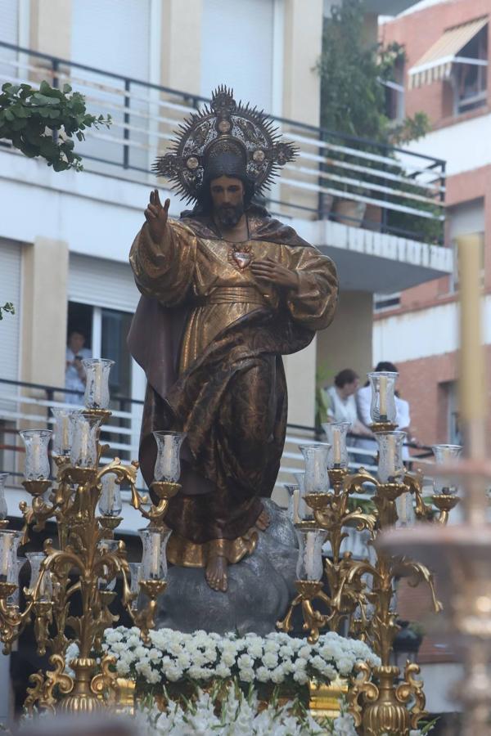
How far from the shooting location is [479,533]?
5.77 meters

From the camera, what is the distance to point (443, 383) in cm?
5113

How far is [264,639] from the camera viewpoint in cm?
1498

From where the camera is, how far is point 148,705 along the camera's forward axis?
13.9 metres

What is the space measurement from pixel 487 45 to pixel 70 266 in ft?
65.0

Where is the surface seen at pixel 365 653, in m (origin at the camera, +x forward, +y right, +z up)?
(15.30, 0.60, -1.43)

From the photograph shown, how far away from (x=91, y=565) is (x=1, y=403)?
1760cm

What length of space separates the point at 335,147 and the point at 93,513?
2274 centimetres

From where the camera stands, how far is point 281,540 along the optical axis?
16442 mm

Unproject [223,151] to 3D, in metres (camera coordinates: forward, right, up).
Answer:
(16.31, -0.12, 1.15)

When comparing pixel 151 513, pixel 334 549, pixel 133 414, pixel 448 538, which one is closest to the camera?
pixel 448 538

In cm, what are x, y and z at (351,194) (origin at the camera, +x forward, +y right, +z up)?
(3688, 127, 209)

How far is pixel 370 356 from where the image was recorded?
3977 cm

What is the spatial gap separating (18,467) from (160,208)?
16310 millimetres

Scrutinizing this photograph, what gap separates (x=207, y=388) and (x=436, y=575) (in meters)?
9.34

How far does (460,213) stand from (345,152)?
14.5 metres

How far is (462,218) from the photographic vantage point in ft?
166

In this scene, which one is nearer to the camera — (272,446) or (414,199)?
(272,446)

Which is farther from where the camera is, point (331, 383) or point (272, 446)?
point (331, 383)

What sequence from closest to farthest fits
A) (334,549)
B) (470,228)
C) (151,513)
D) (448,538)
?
(448,538) → (151,513) → (334,549) → (470,228)

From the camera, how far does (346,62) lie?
37.9 metres

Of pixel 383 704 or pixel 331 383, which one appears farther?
pixel 331 383

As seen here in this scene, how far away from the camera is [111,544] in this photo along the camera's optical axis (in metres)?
16.2
